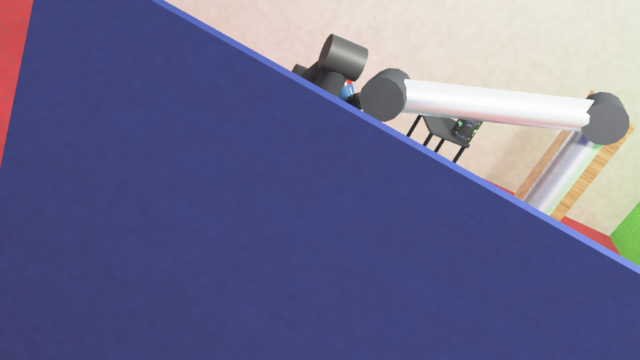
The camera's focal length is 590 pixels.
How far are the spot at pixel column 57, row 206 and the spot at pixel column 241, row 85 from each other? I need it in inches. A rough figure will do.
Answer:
14 in
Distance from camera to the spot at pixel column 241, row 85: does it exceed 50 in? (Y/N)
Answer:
N
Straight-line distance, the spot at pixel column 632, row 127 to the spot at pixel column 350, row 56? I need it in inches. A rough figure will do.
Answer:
78 in
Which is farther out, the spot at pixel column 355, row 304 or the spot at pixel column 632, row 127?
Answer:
the spot at pixel column 632, row 127
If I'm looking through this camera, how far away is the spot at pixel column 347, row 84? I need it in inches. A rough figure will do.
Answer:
57 in
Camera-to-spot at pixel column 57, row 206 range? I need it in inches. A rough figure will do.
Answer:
33 in
